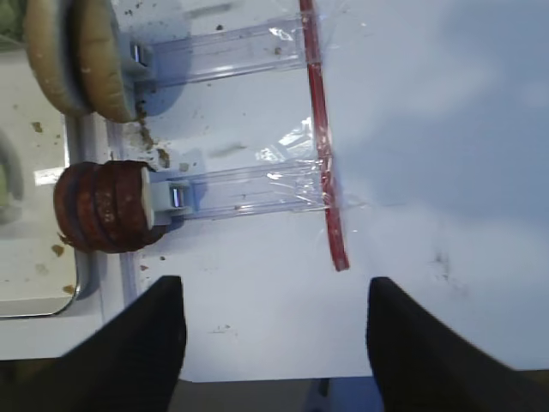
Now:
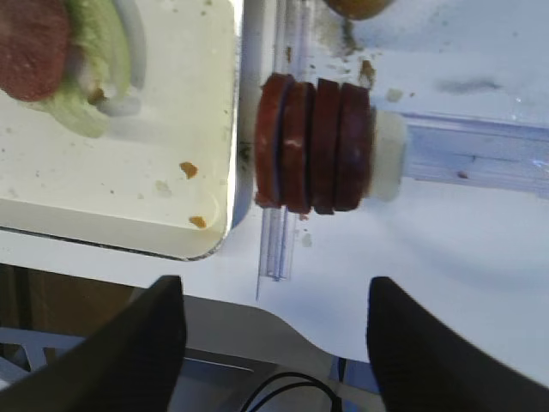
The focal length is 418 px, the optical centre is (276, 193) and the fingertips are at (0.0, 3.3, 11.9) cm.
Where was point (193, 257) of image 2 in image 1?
[57, 312]
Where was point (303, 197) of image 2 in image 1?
[101, 235]
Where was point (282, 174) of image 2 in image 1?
[79, 221]
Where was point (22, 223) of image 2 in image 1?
out of view
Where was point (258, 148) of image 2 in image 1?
[59, 211]
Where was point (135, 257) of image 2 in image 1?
[18, 324]
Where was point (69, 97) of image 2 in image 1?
out of view
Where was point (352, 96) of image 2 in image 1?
[128, 165]
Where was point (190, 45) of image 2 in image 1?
[49, 165]
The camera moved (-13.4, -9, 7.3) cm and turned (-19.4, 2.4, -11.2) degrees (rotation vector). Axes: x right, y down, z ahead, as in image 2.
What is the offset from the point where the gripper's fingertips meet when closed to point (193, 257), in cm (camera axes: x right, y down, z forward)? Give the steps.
In image 1: (57, 312)
Lens distortion: small
Without the rotation = (57, 312) rotated by (19.4, -2.4, 11.2) degrees = (34, 123)
Parallax in x = 34 - 193 = -159 px
Pixels from centre = 34 - 276 = -242 px
Depth = (focal length * move right - pixels from centre * move ahead) / parallax = (418 * (-13.4) - (-242) * 7.3) / (-159) = (-5601.2 - (-1766.6)) / (-159) = -3834.6 / (-159) = 24.1 cm
Right of the camera = (x - centre x) * depth / focal length = (193 - 276) * 24.1 / 418 = -4.8 cm
Down from the camera = (y - centre y) * depth / focal length = (257 - 193) * 24.1 / 418 = 3.7 cm
From the fingertips = (right, down, depth) - fingertips = (-4.8, 3.7, 24.1) - (0.0, 3.3, 11.9) = (-4.8, 0.4, 12.2) cm
Between the fingers? no
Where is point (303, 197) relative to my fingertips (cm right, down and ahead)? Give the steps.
In image 1: (101, 235)
Lens distortion: small
Without the rotation = (101, 235) rotated by (19.4, -2.4, 11.2) degrees = (82, 52)
Parallax in x = 82 - 303 = -221 px
Pixels from centre = 82 - 276 = -194 px
Depth = (focal length * move right - pixels from centre * move ahead) / parallax = (418 * (-13.4) - (-194) * 7.3) / (-221) = (-5601.2 - (-1416.2)) / (-221) = -4185 / (-221) = 18.9 cm
Right of the camera = (x - centre x) * depth / focal length = (303 - 276) * 18.9 / 418 = 1.2 cm
Down from the camera = (y - centre y) * depth / focal length = (197 - 193) * 18.9 / 418 = 0.2 cm
From the fingertips = (right, down, depth) - fingertips = (1.2, 0.2, 18.9) - (0.0, 3.3, 11.9) = (1.2, -3.1, 7.0) cm
Between the fingers? no
